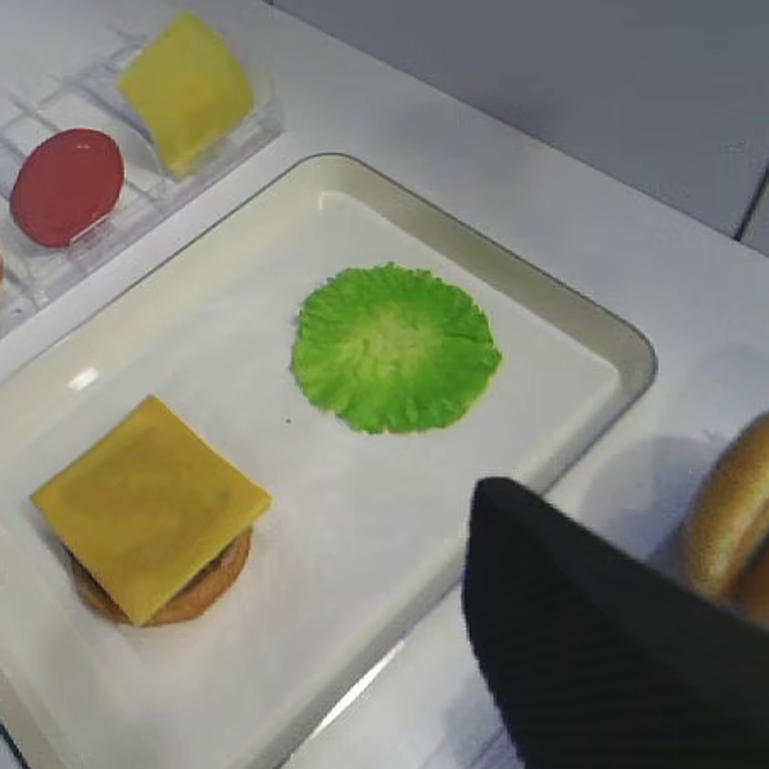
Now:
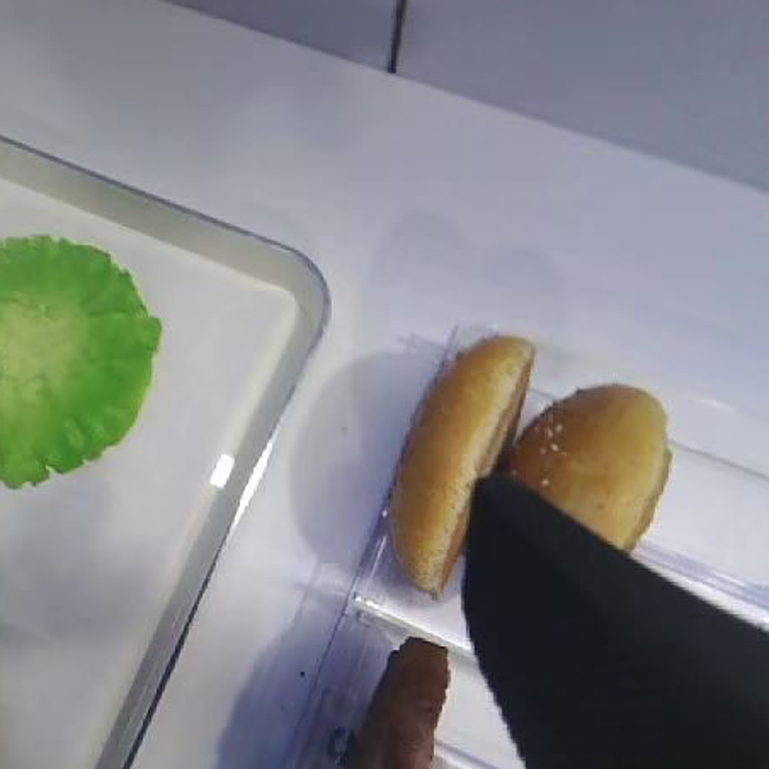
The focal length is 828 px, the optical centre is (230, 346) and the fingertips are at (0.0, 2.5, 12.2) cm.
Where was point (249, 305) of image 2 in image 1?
[577, 366]
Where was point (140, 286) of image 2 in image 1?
[491, 326]
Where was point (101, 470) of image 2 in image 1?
[425, 442]
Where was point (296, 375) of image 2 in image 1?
[609, 423]
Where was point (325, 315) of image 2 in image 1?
[649, 382]
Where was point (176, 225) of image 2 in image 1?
[535, 289]
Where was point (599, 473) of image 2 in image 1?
out of view
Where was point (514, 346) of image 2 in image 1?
out of view
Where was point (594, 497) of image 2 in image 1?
out of view
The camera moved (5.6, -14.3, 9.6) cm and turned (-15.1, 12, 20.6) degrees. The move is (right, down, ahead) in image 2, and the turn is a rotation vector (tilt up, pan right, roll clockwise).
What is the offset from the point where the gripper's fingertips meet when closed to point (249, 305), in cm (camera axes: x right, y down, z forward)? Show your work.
Match in image 1: (577, 366)
Lens distortion: small
Corrected for the turn = (577, 366) rotated by (15.1, -12, -20.6) degrees = (347, 61)
Parallax in y = 61 − 305 = -244 px
Pixels from centre = 61 − 346 = -285 px
Depth = (focal length × move down − pixels from centre × move ahead) ÷ parallax = (828 × (-14.3) − (-285) × 9.6) ÷ (-244) = (-11840.4 − (-2736)) ÷ (-244) = -9104.4 ÷ (-244) = 37.3 cm
Right of the camera = (x − centre x) × depth ÷ focal length = (249 − 230) × 37.3 ÷ 828 = 0.9 cm
Down from the camera = (y − centre y) × depth ÷ focal length = (305 − 346) × 37.3 ÷ 828 = -1.8 cm
Offset = (right, down, depth) − fingertips = (0.9, -1.8, 37.3) − (0.0, 2.5, 12.2) = (0.9, -4.3, 25.1) cm
Between the fingers? no
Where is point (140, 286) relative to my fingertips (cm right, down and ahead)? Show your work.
Match in image 1: (491, 326)
Lens distortion: small
Corrected for the turn = (491, 326) rotated by (15.1, -12, -20.6) degrees = (258, 48)
Parallax in y = 48 − 286 = -238 px
Pixels from centre = 48 − 346 = -298 px
Depth = (focal length × move down − pixels from centre × move ahead) ÷ parallax = (828 × (-14.3) − (-298) × 9.6) ÷ (-238) = (-11840.4 − (-2860.8)) ÷ (-238) = -8979.6 ÷ (-238) = 37.7 cm
Right of the camera = (x − centre x) × depth ÷ focal length = (140 − 230) × 37.7 ÷ 828 = -4.1 cm
Down from the camera = (y − centre y) × depth ÷ focal length = (286 − 346) × 37.7 ÷ 828 = -2.7 cm
Offset = (right, down, depth) − fingertips = (-4.1, -2.7, 37.7) − (0.0, 2.5, 12.2) = (-4.1, -5.2, 25.5) cm
Between the fingers? no
